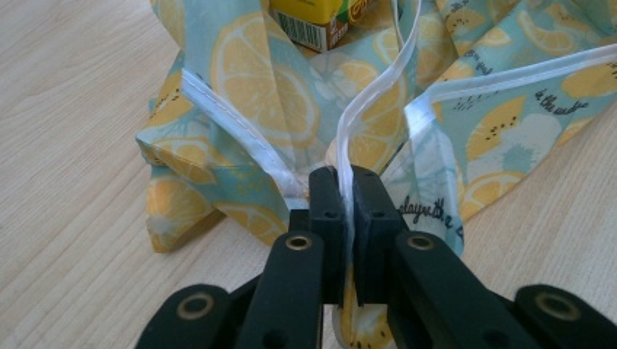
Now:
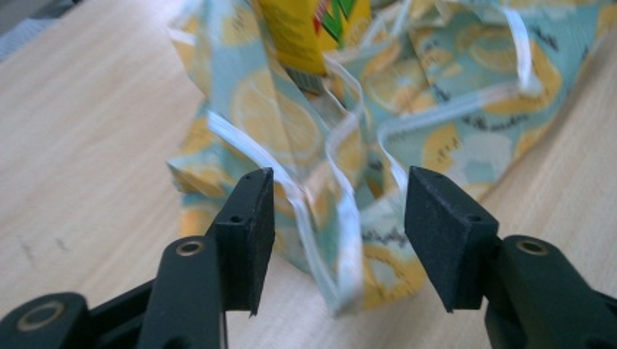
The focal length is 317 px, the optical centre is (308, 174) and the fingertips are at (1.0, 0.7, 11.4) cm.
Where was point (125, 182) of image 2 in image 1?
[77, 145]
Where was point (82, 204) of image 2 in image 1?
[19, 170]
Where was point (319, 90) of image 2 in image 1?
[318, 46]
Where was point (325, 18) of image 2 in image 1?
out of view
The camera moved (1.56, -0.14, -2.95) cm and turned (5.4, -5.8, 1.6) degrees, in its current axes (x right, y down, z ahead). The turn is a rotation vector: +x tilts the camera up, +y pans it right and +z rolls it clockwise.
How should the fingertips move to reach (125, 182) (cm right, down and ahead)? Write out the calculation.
Match in image 1: (77, 145)
Lens distortion: small
Without the rotation = (77, 145) rotated by (-5.4, 5.8, -1.6) degrees = (123, 181)
Parallax in x = 123 - 125 = -2 px, too small to triangulate
Estimated depth ≈ 23.9 cm
Right of the camera = (x - centre x) × depth / focal length = (125 - 308) × 23.9 / 317 = -13.8 cm
Down from the camera = (y - centre y) × depth / focal length = (182 - 174) × 23.9 / 317 = 0.6 cm
From the fingertips = (right, down, depth) - fingertips = (-13.8, 0.6, 23.9) - (1.0, 0.7, 11.4) = (-14.8, -0.1, 12.5) cm
Would closing now pinch that exact spot? no
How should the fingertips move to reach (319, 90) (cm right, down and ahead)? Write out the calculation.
Match in image 1: (318, 46)
Lens distortion: small
Without the rotation = (318, 46) rotated by (-5.4, 5.8, -1.6) degrees = (346, 78)
Parallax in x = 346 - 319 = 27 px
Pixels from centre = 346 - 308 = 38 px
Depth = (focal length × move right - pixels from centre × move ahead) / parallax = (317 × 1.56 - 38 × (-2.95)) / 27 = (494.52 - (-112.1)) / 27 = 606.62 / 27 = 22.5 cm
Right of the camera = (x - centre x) × depth / focal length = (319 - 308) × 22.5 / 317 = 0.8 cm
Down from the camera = (y - centre y) × depth / focal length = (90 - 174) × 22.5 / 317 = -6.0 cm
From the fingertips = (right, down, depth) - fingertips = (0.8, -6.0, 22.5) - (1.0, 0.7, 11.4) = (-0.2, -6.7, 11.1) cm
Would closing now pinch that exact spot? no
